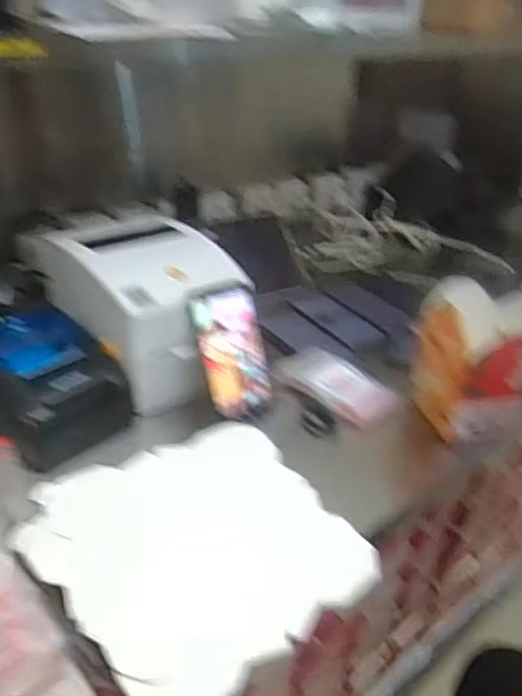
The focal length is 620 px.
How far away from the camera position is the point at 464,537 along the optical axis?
1060 millimetres

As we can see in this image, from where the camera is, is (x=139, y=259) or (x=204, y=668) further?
(x=139, y=259)

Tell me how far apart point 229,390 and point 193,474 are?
0.372ft

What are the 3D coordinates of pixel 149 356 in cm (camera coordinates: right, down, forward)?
(-12.4, 1.0, 68.8)

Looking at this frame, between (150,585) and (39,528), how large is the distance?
0.398 ft

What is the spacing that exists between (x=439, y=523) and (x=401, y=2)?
105.9 cm

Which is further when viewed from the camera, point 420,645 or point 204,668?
point 420,645

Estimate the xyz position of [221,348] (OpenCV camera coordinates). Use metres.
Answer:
(-0.045, 0.000, 0.707)

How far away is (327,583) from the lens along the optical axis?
53.1cm

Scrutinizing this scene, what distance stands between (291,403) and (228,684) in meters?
0.369

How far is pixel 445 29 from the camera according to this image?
138.4 cm

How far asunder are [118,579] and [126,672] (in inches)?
3.53

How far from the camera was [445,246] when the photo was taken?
1262 millimetres

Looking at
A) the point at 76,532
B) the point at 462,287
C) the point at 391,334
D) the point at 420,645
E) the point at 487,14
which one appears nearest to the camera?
the point at 76,532

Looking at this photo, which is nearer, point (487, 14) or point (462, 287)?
point (462, 287)

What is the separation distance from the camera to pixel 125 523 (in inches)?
23.30

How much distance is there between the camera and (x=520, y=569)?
1409 mm

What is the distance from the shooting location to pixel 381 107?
1.556 m

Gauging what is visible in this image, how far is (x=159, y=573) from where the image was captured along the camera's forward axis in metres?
0.550

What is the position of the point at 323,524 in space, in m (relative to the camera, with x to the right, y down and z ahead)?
(0.060, 0.169, 0.586)

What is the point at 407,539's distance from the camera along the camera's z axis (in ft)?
2.991

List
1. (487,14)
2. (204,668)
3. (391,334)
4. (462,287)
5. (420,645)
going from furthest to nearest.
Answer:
1. (487,14)
2. (420,645)
3. (391,334)
4. (462,287)
5. (204,668)

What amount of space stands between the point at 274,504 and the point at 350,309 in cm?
45.8
